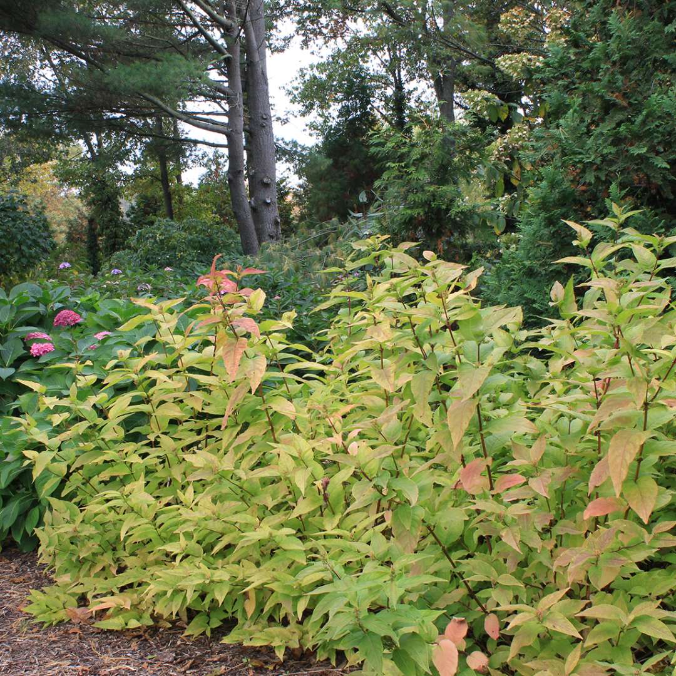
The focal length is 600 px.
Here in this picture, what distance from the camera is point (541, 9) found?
16312 millimetres

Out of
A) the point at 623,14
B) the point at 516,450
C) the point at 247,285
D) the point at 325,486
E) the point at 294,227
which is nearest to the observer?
the point at 516,450

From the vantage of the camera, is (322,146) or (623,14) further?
(322,146)

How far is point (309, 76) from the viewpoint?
23.3 meters

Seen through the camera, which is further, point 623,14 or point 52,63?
point 52,63

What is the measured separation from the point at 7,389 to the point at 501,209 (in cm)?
384

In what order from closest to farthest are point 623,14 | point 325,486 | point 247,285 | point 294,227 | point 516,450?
point 516,450, point 325,486, point 623,14, point 247,285, point 294,227

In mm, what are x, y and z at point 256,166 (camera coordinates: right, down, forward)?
(-1752, -3700, 13016)

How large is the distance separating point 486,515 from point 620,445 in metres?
0.47

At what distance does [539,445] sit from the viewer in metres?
1.48

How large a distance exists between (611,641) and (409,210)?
4100 mm

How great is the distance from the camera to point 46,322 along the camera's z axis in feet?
12.3

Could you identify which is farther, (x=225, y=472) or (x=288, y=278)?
(x=288, y=278)

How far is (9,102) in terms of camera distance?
11.4m

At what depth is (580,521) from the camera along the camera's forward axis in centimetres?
152

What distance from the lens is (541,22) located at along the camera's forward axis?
14.4 meters

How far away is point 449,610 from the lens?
1.66 meters

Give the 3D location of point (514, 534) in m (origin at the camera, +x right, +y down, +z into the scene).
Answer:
(0.42, 0.47, 1.44)

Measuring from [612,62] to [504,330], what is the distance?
193 centimetres

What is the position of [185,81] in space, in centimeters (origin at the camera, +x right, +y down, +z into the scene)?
(-286, -480, 1128)

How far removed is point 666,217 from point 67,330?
11.1 feet

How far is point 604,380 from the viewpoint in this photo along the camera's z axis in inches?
63.7

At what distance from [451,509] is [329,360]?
53.4 inches
